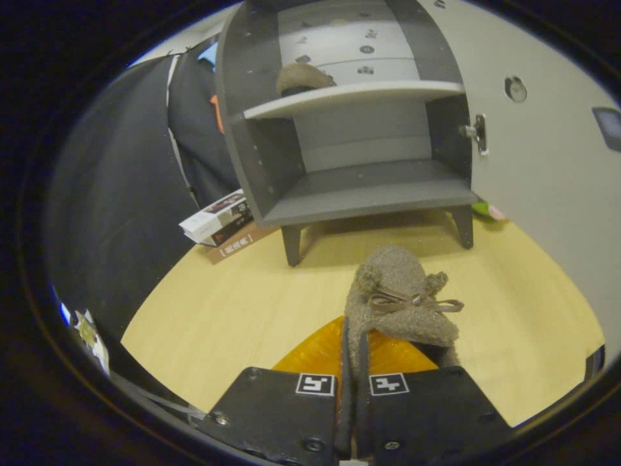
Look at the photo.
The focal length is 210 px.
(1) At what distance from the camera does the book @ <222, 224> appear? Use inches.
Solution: 19.8in
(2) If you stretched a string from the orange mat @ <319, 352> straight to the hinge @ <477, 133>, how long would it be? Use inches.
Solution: 12.3in
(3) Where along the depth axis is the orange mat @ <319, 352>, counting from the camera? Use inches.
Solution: 3.8in
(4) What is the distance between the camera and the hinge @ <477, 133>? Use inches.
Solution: 6.7in
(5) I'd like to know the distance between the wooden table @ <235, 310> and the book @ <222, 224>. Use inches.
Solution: 10.7in
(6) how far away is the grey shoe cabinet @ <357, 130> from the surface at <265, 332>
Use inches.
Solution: 20.8in
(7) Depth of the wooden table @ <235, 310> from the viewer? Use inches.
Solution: 12.5in
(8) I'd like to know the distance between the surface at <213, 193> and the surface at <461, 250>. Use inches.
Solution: 36.9in
